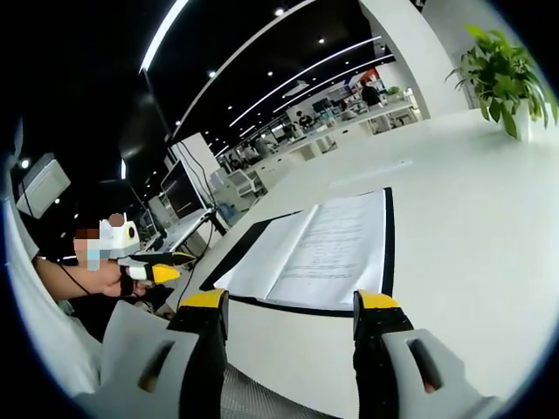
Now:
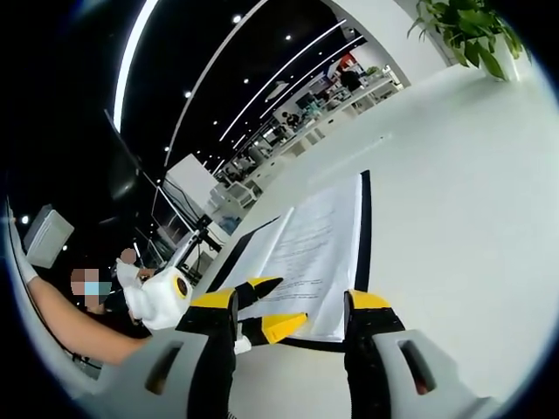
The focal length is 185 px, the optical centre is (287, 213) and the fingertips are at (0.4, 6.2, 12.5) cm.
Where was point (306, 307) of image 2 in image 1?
[339, 284]
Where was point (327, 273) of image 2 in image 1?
[360, 261]
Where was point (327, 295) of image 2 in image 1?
[359, 278]
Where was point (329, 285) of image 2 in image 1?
[362, 270]
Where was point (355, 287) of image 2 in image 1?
[383, 282]
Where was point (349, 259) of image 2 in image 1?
[380, 255]
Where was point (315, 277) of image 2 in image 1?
[348, 262]
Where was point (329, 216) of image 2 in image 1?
[359, 217]
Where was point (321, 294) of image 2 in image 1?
[355, 276]
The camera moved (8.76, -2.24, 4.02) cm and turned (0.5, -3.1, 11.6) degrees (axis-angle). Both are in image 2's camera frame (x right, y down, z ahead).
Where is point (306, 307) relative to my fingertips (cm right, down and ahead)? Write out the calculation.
Match in image 1: (339, 284)
Lens distortion: too large to triangulate
Estimated depth ~ 18.1 cm
Right of the camera ~ 2.1 cm
Down from the camera ~ 10.1 cm
Offset = (right, down, depth) - fingertips = (2.1, 10.1, 18.1) - (0.4, 6.2, 12.5) = (1.7, 3.9, 5.6) cm
Between the fingers? no
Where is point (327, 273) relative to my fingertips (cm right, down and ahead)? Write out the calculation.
Match in image 1: (360, 261)
Lens distortion: too large to triangulate
Estimated depth ~ 20.1 cm
Right of the camera ~ 4.7 cm
Down from the camera ~ 6.9 cm
Offset = (right, down, depth) - fingertips = (4.7, 6.9, 20.1) - (0.4, 6.2, 12.5) = (4.3, 0.7, 7.6) cm
Between the fingers? no
